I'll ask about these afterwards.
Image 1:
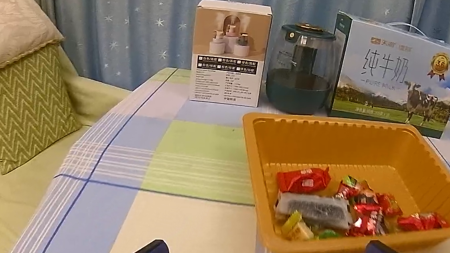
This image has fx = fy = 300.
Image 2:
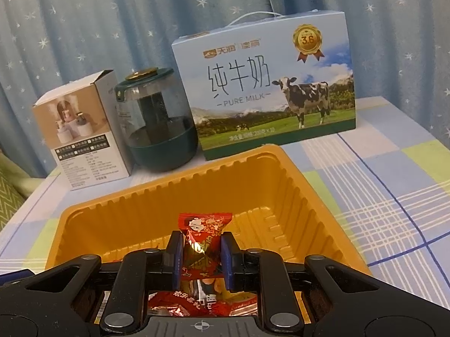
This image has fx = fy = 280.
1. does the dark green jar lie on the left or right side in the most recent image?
Left.
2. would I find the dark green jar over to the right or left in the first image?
Right.
